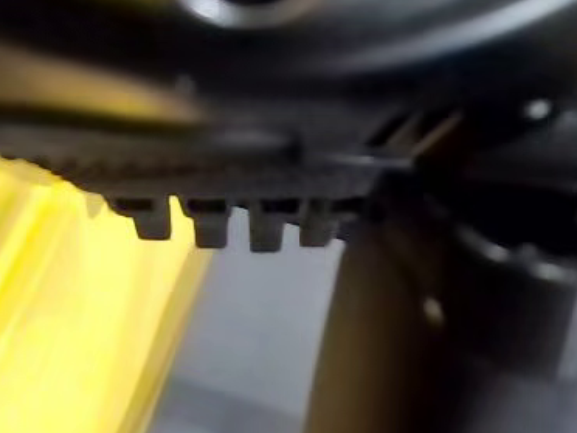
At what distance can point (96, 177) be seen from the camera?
6.7 centimetres

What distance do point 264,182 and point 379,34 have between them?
2.5cm

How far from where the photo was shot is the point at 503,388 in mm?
47

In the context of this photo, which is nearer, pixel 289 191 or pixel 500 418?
pixel 500 418

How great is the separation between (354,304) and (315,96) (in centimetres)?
2.8

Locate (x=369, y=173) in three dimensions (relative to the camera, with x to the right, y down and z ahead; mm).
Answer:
(10, -5, 62)

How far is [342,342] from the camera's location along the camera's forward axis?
0.065 meters

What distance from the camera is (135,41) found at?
4.7 centimetres

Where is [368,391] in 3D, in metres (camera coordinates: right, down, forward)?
(0.010, 0.022, 0.058)

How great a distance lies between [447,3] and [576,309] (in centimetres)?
3.1

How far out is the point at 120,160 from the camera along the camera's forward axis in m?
0.060

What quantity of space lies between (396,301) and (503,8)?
0.030 metres

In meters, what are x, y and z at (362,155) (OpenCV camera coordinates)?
(0.009, -0.007, 0.058)

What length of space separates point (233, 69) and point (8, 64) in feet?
0.074

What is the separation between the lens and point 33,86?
48 mm

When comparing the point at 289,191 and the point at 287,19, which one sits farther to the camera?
the point at 289,191

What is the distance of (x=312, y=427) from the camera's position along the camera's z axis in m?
0.070

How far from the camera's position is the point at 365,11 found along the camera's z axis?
0.047m

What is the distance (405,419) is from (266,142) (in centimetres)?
3.6

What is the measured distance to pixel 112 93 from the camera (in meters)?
0.049
